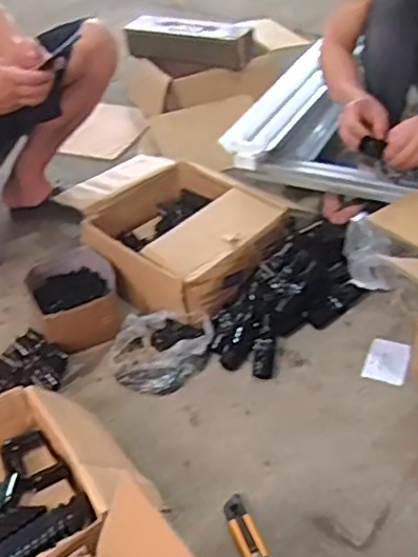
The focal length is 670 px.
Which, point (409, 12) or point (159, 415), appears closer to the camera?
point (159, 415)

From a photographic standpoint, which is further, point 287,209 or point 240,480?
point 287,209

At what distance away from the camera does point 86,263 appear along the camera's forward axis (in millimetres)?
1347

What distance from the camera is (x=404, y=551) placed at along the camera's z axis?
902 millimetres

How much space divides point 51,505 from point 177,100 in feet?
3.966

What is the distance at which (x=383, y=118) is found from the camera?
1099 millimetres

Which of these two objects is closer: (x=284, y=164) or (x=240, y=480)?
(x=240, y=480)

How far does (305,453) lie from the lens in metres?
1.032

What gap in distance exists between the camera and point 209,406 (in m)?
1.118

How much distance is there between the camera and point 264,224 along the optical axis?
4.166 feet

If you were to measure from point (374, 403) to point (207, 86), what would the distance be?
3.541 ft

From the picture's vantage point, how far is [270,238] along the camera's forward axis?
1.284 m

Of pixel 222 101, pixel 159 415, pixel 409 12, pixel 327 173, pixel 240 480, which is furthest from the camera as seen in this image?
pixel 222 101

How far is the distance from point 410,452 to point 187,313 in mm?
454

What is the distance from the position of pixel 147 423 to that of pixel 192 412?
77 mm

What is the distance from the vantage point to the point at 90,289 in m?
1.356

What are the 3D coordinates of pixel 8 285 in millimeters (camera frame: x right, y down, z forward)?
(-427, 16, 1405)

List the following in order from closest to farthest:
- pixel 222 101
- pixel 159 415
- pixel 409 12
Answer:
1. pixel 159 415
2. pixel 409 12
3. pixel 222 101

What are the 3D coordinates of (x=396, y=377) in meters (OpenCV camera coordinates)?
(0.308, 0.163, 1.107)

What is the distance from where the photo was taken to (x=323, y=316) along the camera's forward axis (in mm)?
1220

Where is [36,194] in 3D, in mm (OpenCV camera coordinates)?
(-400, -195, 1530)

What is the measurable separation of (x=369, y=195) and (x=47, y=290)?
0.669 metres

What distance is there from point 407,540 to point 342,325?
1.346 ft
